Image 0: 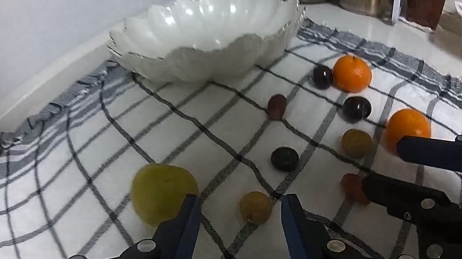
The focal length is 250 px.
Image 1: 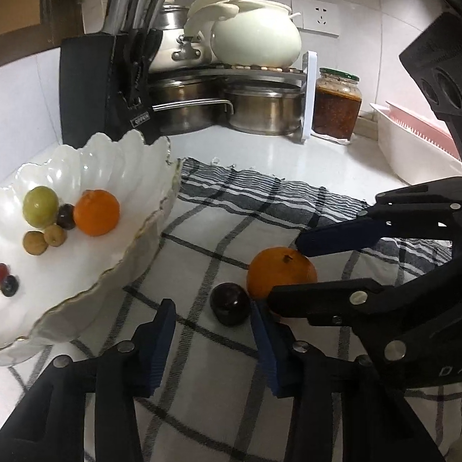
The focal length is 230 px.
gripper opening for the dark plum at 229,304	2.4 centimetres.
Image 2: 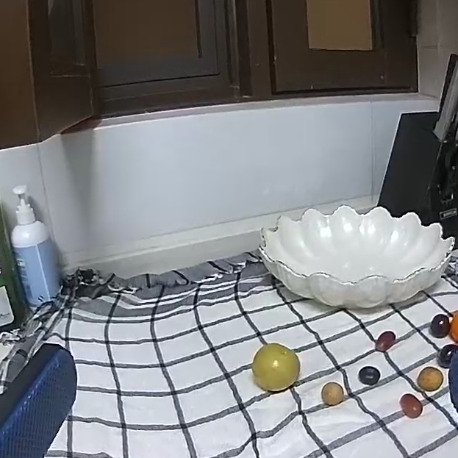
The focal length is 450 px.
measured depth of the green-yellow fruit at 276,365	42.5 centimetres.
